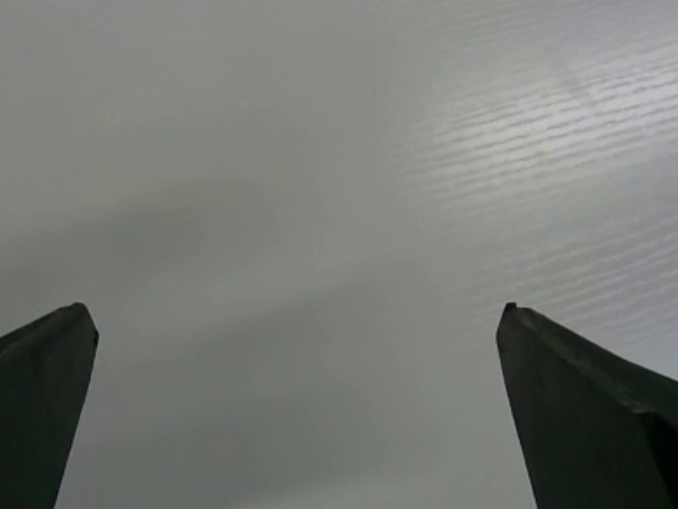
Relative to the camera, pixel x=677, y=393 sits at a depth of 9.5 cm.
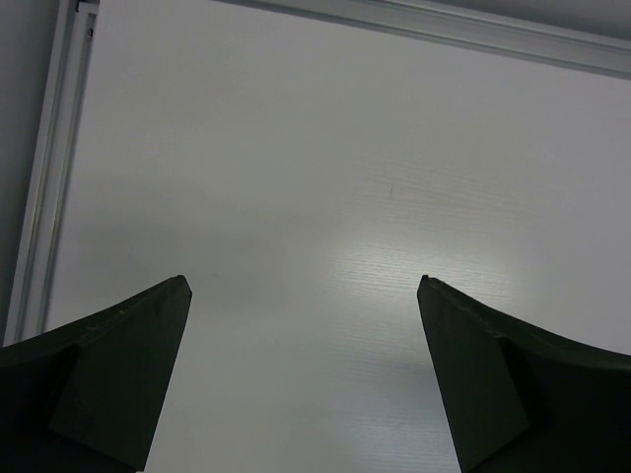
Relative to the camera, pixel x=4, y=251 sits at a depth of 40.1 cm.
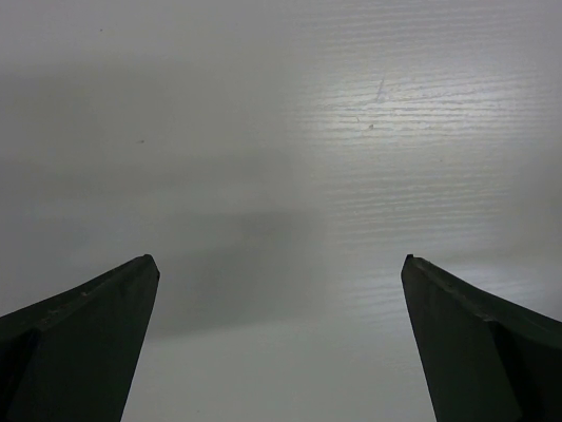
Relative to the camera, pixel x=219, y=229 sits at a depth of 22.4 cm.
